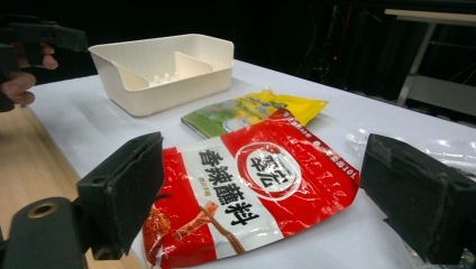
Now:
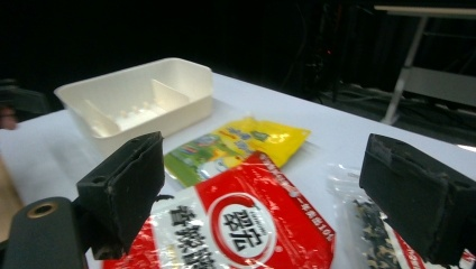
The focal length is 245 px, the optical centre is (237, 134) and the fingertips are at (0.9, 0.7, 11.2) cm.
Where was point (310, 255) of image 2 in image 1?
[334, 190]
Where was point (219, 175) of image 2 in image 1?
[244, 128]
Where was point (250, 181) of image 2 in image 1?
[275, 133]
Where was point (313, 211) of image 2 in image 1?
[337, 156]
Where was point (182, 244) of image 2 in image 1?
[212, 179]
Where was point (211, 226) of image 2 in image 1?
[239, 167]
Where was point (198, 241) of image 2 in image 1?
[226, 178]
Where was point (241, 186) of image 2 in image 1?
[266, 137]
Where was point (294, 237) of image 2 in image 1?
[319, 176]
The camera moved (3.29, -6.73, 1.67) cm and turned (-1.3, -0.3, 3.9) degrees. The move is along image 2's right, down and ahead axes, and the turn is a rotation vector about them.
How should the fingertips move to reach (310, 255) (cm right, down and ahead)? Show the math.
Match in image 1: (334, 190)
Lens distortion: small
With the camera's turn undone = (334, 190) rotated by (1.3, 0.3, -3.9) degrees = (338, 178)
Disparity in y = 178 − 255 = -77 px
Pixels from centre = 178 − 134 = 44 px
Depth = (focal length × move down − pixels from centre × move ahead) / disparity = (245 × (-6.73) − 44 × 1.67) / (-77) = (-1648.85 − 73.48) / (-77) = -1722.33 / (-77) = 22.4 cm
Right of the camera ≈ 6.7 cm
Down from the camera ≈ 11.3 cm
Offset = (right, down, depth) − fingertips = (6.7, 11.3, 22.4) − (0.9, 0.7, 11.2) = (5.8, 10.6, 11.2) cm
If I closed now, would that point be between the fingertips? no
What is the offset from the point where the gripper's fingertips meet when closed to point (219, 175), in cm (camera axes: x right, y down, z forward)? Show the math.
Match in image 1: (244, 128)
Lens distortion: small
With the camera's turn undone = (244, 128) rotated by (1.3, 0.3, -3.9) degrees = (245, 122)
Disparity in y = 122 − 175 = -53 px
Pixels from centre = 122 − 134 = -12 px
Depth = (focal length × move down − pixels from centre × move ahead) / disparity = (245 × (-6.73) − (-12) × 1.67) / (-53) = (-1648.85 − (-20.04)) / (-53) = -1628.81 / (-53) = 30.7 cm
Right of the camera = (x − centre x) × depth / focal length = (219 − 237) × 30.7 / 245 = -2.3 cm
Down from the camera = (y − centre y) × depth / focal length = (175 − 134) × 30.7 / 245 = 5.1 cm
Offset = (right, down, depth) − fingertips = (-2.3, 5.1, 30.7) − (0.9, 0.7, 11.2) = (-3.2, 4.4, 19.5) cm
If I closed now, would that point be between the fingertips? no
